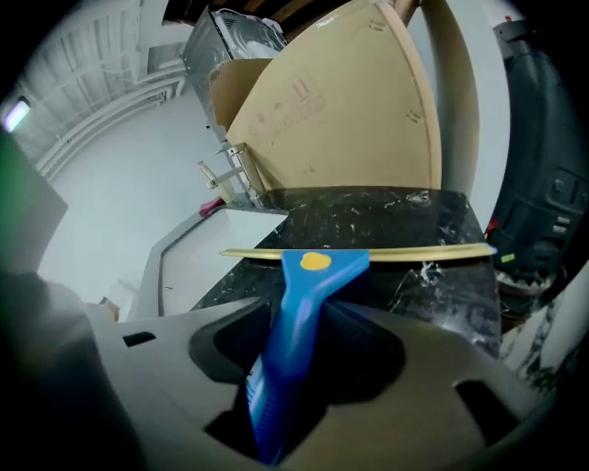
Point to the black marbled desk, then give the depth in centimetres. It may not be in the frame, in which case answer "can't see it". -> (387, 221), 15cm
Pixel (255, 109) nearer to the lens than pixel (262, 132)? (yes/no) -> Yes
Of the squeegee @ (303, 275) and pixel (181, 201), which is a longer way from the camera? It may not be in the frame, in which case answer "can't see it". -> Pixel (181, 201)
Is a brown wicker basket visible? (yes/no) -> No
